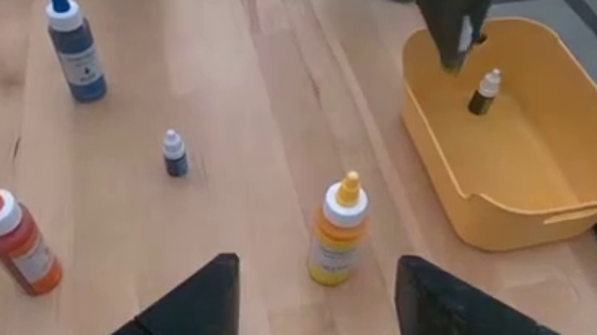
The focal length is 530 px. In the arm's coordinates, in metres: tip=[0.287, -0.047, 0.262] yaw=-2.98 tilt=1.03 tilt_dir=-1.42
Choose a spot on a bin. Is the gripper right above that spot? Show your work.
Bin: at (532, 152)
Going straight down, the gripper lands: below the picture
Error right in the picture ≈ 0.236 m
Error up in the picture ≈ 0.279 m
Picture right, in the arm's axes = (cos(yaw), sin(yaw)) = (cos(-2.98), sin(-2.98)) = (-0.987, -0.161)
Picture up, in the arm's axes = (-sin(yaw), cos(yaw)) = (0.161, -0.987)
Move = error right * picture right + error up * picture up = 0.236 * (-0.987, -0.161) + 0.279 * (0.161, -0.987) = (-0.188, -0.313) m
Goal = tip + move = (0.287, -0.047) + (-0.188, -0.313) = (0.099, -0.360) m
Distance to move = sqrt((-0.188)^2 + (-0.313)^2) = 0.365 m
Lined up (within 0.02 m)? 0.365 >= 0.02, so no
